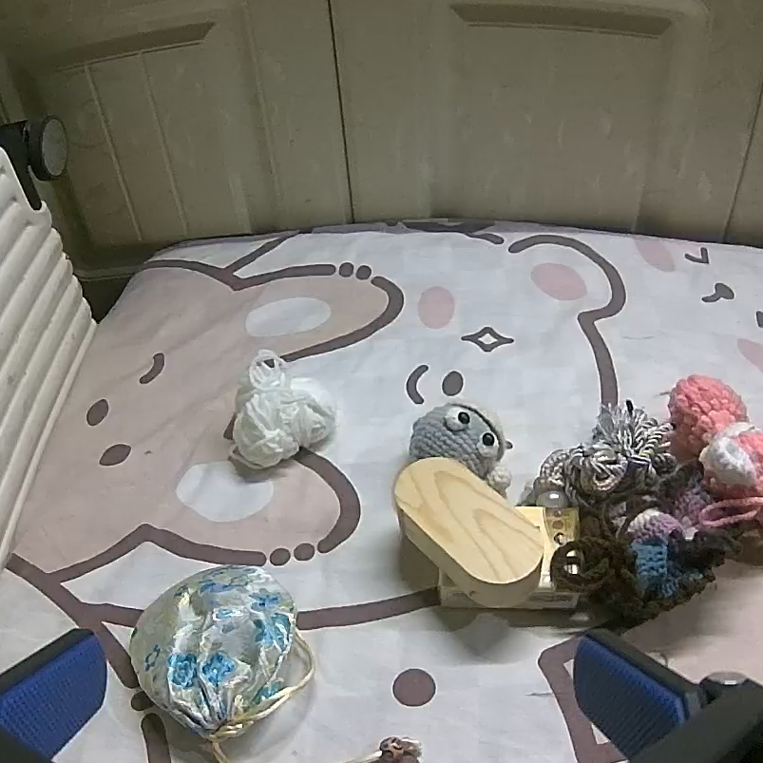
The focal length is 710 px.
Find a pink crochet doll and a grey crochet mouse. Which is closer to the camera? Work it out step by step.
Pink crochet doll: at (745, 461), depth ≈ 32.0 cm
Grey crochet mouse: at (460, 431), depth ≈ 38.6 cm
Depths: 32.0 < 38.6
Answer: pink crochet doll
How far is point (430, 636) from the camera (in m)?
0.36
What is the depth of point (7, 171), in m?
0.42
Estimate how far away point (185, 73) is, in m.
0.49
